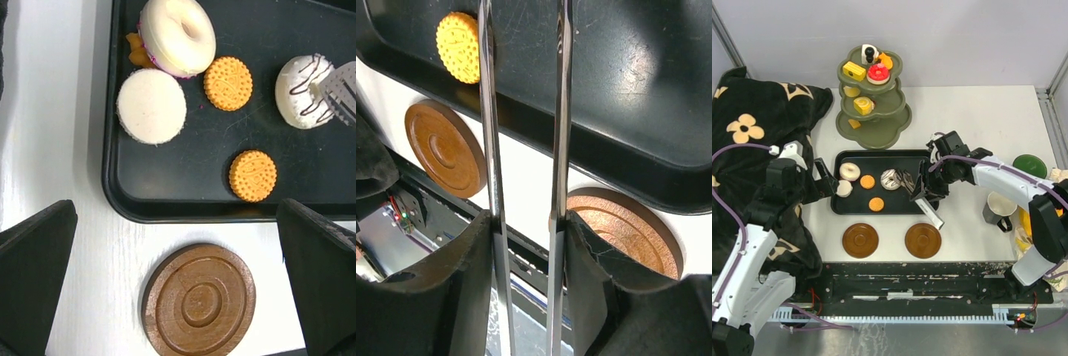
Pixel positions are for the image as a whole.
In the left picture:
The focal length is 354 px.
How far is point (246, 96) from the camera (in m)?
0.32
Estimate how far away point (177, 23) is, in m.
0.26
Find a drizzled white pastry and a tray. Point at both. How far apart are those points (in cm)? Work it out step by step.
Drizzled white pastry: pixel (299, 90), depth ≈ 32.4 cm
Tray: pixel (351, 21), depth ≈ 38.8 cm
Gap in the image plane ≈ 12.1 cm
Depth gap = 38.8 - 32.4 = 6.4 cm
Total distance = sqrt(gap in the image plane^2 + depth gap^2) = sqrt(12.1^2 + 6.4^2) = 13.7 cm
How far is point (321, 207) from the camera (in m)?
0.37
